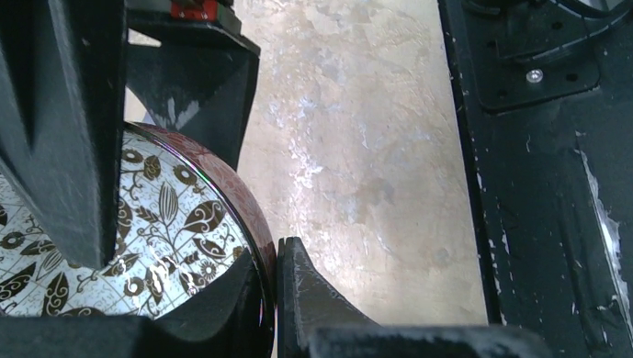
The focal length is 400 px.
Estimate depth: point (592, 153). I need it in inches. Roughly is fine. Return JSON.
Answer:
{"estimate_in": 10}
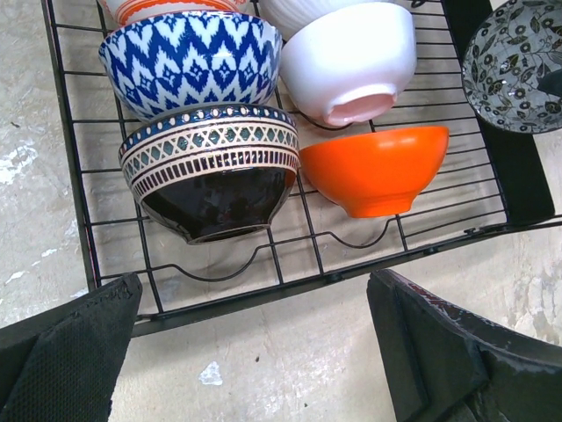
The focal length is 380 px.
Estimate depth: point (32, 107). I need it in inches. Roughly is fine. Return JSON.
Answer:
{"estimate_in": 10}
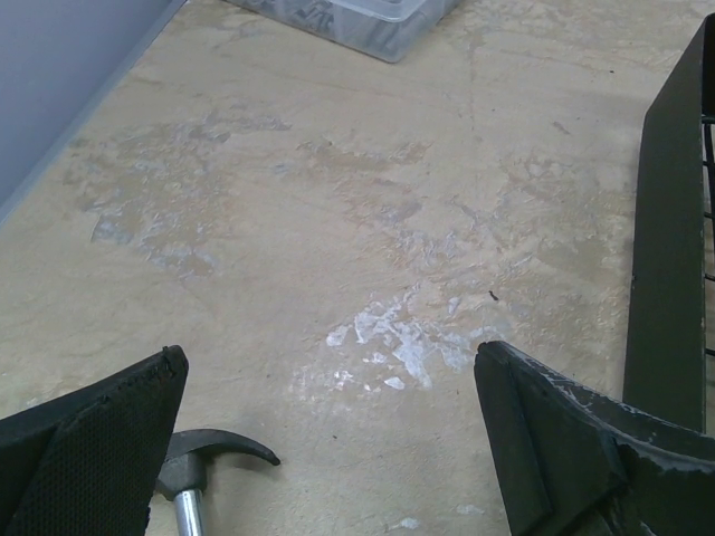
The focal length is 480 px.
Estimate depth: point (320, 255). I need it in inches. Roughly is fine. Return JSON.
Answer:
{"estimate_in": 9}
